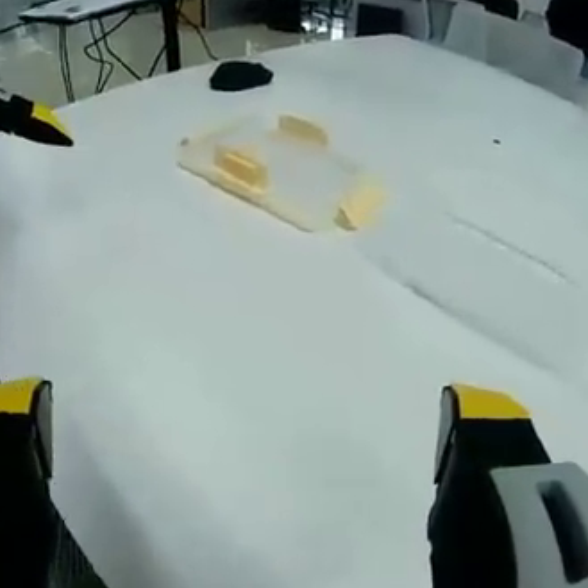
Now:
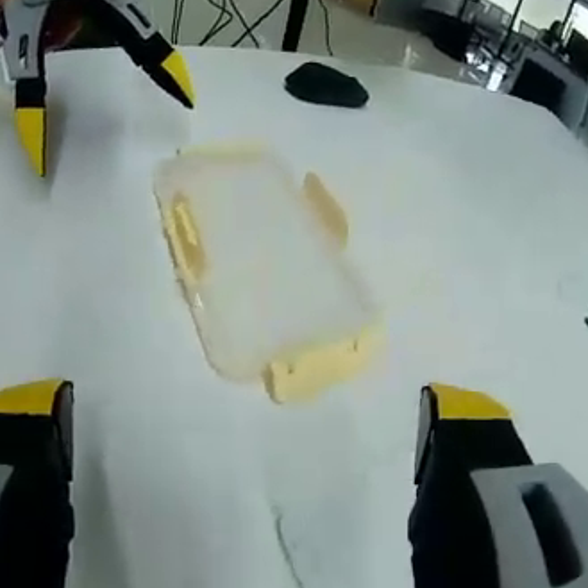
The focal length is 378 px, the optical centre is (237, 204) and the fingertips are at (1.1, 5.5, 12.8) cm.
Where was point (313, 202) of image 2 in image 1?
[292, 132]
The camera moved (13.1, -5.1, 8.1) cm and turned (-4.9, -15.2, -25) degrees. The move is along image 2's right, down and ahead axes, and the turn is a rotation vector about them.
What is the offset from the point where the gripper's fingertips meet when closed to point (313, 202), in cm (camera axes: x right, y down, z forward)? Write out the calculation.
Match in image 1: (292, 132)
Lens distortion: small
Corrected for the turn = (292, 132) rotated by (4.9, 15.2, 25) degrees = (437, 147)
Disparity in x = 437 - 313 = 124 px
Pixels from centre = 437 - 237 = 200 px
Depth = (focal length · move right - pixels from centre · move ahead) / disparity = (378 · 13.1 - 200 · 8.1) / 124 = (4951.8 - 1620) / 124 = 3331.8 / 124 = 26.9 cm
Right of the camera = (x - centre x) · depth / focal length = (313 - 237) · 26.9 / 378 = 5.4 cm
Down from the camera = (y - centre y) · depth / focal length = (202 - 204) · 26.9 / 378 = -0.1 cm
Offset = (right, down, depth) - fingertips = (5.4, -0.1, 26.9) - (1.1, 5.5, 12.8) = (4.3, -5.6, 14.1) cm
Between the fingers? no
